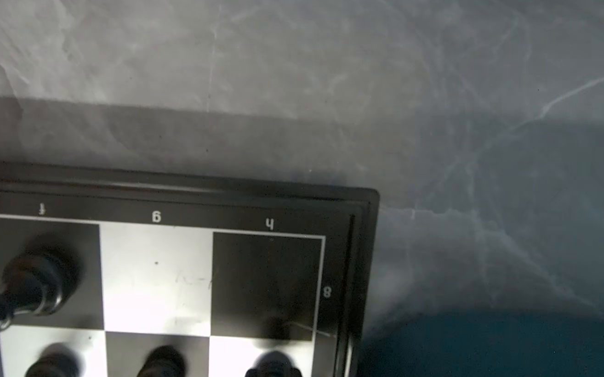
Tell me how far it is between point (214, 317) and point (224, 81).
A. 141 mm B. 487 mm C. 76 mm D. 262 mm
C
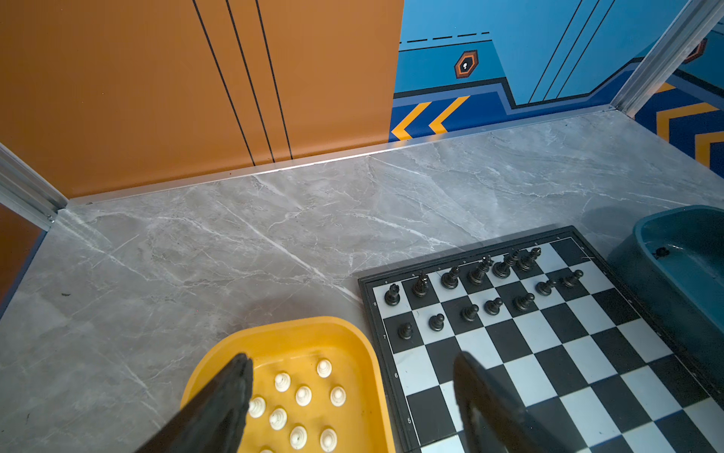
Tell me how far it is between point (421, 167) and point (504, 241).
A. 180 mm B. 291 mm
A
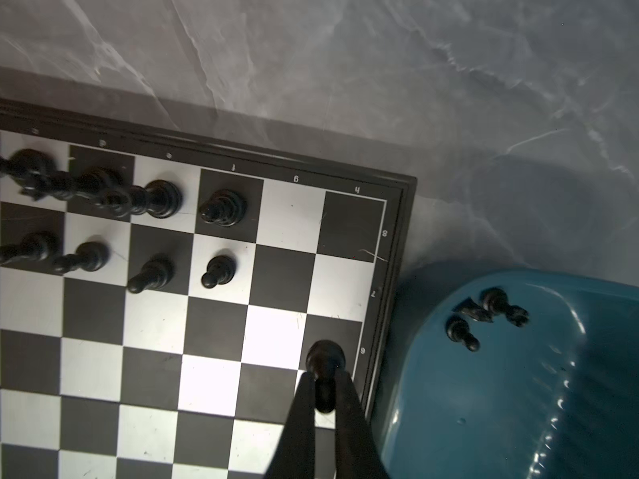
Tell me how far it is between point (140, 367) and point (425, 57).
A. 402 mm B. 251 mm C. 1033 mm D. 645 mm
B
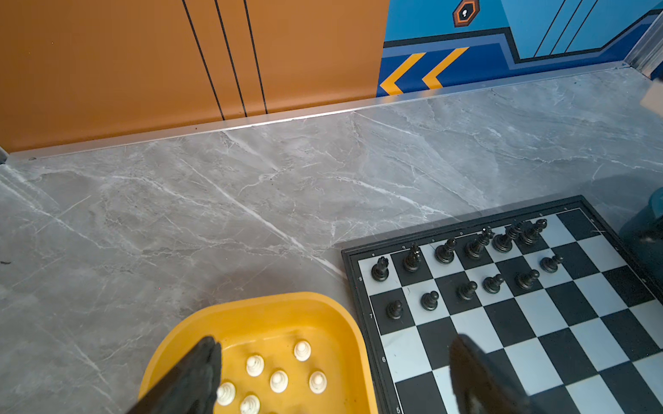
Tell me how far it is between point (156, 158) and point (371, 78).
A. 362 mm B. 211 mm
A
